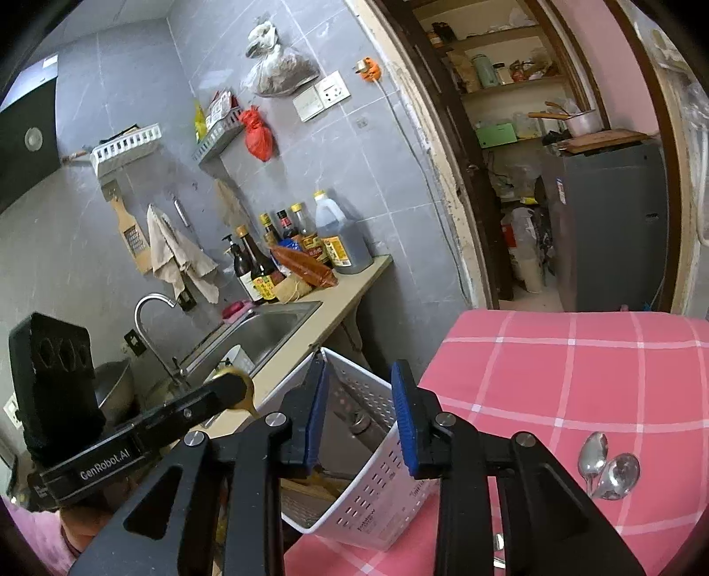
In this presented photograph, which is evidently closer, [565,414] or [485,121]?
[565,414]

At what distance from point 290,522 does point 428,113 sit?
0.710 metres

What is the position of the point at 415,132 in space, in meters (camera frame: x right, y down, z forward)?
(0.140, -0.390, 0.542)

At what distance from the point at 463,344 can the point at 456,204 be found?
15.70 inches

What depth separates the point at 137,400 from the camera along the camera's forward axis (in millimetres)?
536

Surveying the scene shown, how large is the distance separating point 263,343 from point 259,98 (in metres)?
0.800

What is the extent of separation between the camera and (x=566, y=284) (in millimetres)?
1015

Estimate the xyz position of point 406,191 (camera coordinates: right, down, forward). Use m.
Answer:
(0.129, -0.272, 0.645)

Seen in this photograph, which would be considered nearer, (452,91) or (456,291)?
(456,291)

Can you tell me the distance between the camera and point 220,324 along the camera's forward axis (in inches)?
34.95

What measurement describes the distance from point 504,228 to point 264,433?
5.082 ft

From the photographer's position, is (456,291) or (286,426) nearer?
(286,426)

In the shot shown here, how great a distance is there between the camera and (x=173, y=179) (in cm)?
74.0

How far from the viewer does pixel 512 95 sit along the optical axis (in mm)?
1144

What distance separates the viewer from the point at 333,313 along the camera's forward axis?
0.611 meters

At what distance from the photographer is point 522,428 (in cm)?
22.0

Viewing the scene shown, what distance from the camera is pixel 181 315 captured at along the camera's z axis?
77.5 centimetres

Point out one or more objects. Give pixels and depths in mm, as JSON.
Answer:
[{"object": "sink", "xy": [262, 332], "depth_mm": 840}, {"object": "pink checked cloth", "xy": [554, 368], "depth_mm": 245}, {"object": "gold spoon", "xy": [249, 392], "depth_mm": 144}, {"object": "basket", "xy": [390, 479], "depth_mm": 157}, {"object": "steel toothed scraper", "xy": [357, 421], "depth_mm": 210}]
